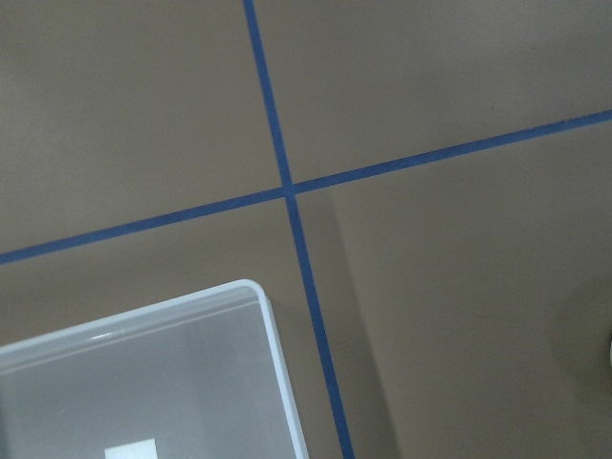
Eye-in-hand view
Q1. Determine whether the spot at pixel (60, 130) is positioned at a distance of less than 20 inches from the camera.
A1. yes

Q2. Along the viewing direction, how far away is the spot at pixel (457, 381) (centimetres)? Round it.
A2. roughly 39 centimetres

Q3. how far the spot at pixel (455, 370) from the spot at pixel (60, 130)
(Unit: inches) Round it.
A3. roughly 17 inches

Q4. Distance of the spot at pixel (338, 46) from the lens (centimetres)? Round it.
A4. roughly 43 centimetres

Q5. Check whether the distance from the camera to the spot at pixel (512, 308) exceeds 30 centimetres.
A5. yes

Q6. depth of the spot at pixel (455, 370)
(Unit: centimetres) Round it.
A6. roughly 39 centimetres

